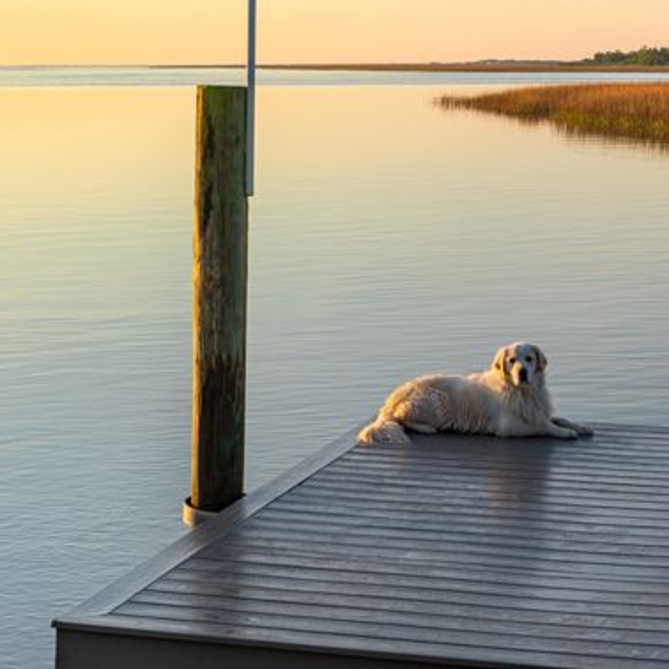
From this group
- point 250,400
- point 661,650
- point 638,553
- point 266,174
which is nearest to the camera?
point 661,650

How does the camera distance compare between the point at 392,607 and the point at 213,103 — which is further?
the point at 213,103

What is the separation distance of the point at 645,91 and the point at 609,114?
202 cm

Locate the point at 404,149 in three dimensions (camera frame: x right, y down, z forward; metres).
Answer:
(1.72, -4.54, 45.97)

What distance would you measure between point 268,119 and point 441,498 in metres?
56.9

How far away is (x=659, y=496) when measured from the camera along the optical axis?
962cm

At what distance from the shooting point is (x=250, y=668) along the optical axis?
24.2ft

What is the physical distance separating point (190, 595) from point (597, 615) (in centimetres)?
172

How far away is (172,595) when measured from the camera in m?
7.96

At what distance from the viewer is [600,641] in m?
7.24

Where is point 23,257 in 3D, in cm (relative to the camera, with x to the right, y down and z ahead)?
(-408, -101, 2478)

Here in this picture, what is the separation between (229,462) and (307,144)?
39.0 meters

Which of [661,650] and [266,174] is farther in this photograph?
[266,174]

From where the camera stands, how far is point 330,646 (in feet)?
23.6

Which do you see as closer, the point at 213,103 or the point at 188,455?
the point at 213,103

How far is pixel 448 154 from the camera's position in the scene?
4348 cm

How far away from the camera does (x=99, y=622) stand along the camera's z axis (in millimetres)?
7550

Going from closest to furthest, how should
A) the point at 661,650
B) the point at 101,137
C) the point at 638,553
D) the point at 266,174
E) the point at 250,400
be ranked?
the point at 661,650 → the point at 638,553 → the point at 250,400 → the point at 266,174 → the point at 101,137

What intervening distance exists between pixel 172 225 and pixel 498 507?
65.4 feet

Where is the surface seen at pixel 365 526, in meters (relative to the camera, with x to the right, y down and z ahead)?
(0.15, 0.93, 9.01)

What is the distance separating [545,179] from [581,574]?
27.5 m

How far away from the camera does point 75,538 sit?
1090cm

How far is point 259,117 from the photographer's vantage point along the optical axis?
66560mm
